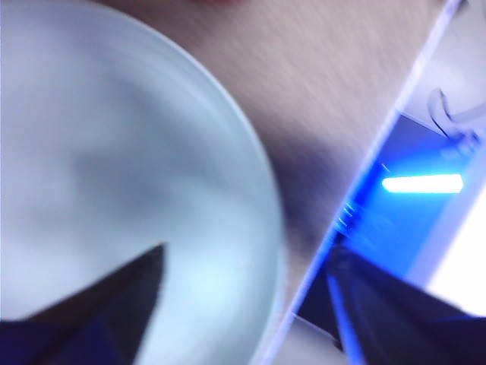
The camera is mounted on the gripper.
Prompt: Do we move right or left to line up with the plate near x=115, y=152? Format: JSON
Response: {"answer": "left"}

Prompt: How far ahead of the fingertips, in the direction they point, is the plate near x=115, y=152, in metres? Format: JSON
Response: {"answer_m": 0.054}

